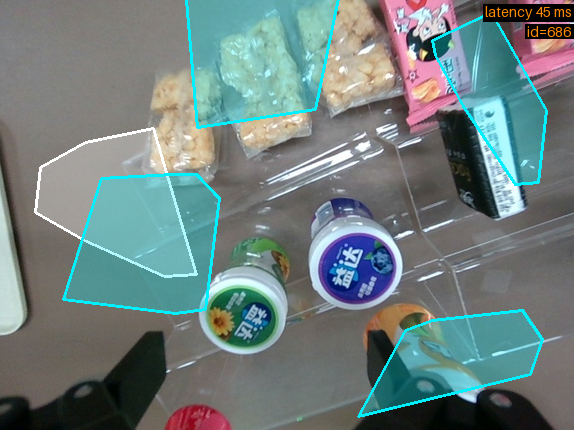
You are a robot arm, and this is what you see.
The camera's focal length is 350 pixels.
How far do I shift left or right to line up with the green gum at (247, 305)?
1.8cm to the left.

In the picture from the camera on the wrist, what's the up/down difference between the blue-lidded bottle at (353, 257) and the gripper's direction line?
2.3cm up.

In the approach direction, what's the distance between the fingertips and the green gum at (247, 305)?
5.7cm.

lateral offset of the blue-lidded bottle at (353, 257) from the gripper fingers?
4.6cm to the right.

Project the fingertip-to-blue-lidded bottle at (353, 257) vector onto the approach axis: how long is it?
4.8cm.

